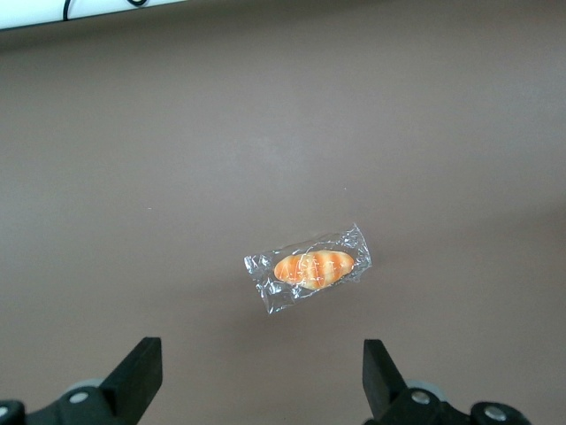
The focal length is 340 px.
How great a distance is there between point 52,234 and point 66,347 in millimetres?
196

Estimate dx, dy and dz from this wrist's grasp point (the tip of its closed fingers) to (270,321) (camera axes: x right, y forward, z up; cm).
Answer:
(-1.4, 42.5, -12.7)

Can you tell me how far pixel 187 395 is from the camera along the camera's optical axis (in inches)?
23.28

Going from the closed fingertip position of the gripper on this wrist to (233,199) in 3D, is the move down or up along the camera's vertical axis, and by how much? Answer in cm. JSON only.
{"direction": "up", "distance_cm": 8.2}

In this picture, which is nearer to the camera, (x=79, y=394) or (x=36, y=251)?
(x=79, y=394)

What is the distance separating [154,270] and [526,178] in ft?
2.165

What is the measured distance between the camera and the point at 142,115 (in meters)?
0.567

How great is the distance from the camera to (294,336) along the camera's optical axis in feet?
1.938

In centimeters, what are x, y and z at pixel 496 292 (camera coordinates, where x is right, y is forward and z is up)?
(37.1, 59.9, -13.2)

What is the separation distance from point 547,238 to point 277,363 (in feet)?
1.707

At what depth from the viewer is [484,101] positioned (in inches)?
22.85

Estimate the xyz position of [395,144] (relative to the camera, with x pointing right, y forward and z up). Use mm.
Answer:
(187, 580, 123)

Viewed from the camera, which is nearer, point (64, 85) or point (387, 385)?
point (387, 385)

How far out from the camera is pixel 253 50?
1.854 ft

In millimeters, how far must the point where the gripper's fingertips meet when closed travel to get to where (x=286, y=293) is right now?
425

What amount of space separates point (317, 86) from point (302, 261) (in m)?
0.293

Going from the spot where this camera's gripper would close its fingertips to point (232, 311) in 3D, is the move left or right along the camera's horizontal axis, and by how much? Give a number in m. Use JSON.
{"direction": "left", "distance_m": 0.079}

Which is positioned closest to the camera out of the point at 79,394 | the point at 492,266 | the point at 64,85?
the point at 79,394

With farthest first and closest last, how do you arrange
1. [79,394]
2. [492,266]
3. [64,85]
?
[492,266]
[64,85]
[79,394]

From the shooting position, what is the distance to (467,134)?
583 mm

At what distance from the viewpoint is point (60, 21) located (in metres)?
0.554

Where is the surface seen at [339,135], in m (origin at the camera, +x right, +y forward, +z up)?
(0.090, 0.577, 0.138)

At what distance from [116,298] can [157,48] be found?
42.5 cm

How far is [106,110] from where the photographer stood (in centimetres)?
56.4

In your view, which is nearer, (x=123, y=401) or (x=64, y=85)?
(x=123, y=401)

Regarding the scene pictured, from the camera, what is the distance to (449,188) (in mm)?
588

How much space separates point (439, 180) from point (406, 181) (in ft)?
0.187
